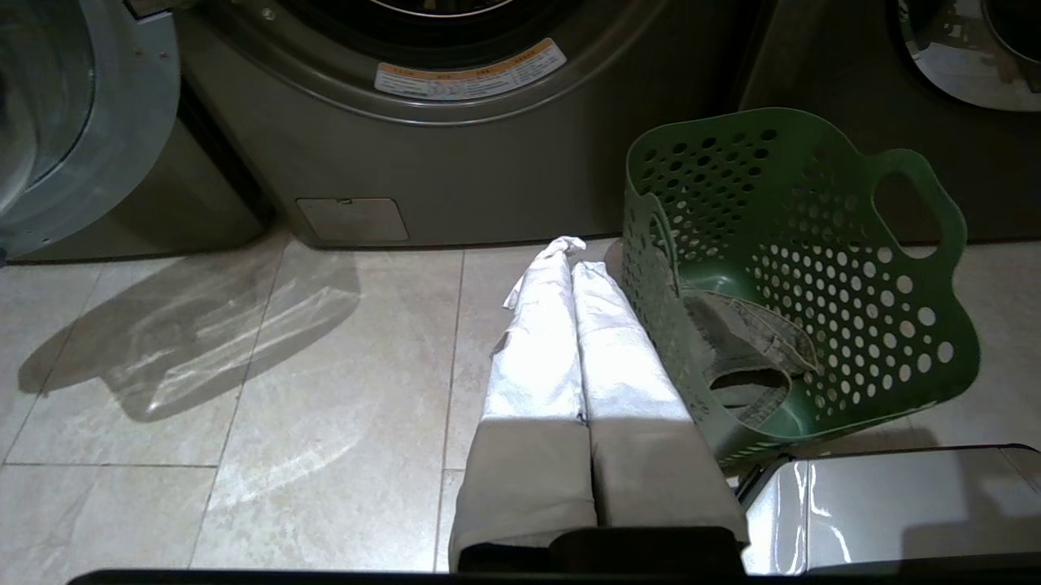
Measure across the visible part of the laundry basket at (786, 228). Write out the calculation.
Physical span ≈ 43.1 cm
Edges: (756, 109), (839, 434)
Apparent span = √((839 − 756)² + (434 − 109)²) = 335 px
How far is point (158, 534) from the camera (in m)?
0.723
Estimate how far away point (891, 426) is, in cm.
74.3
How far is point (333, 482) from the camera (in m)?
0.745
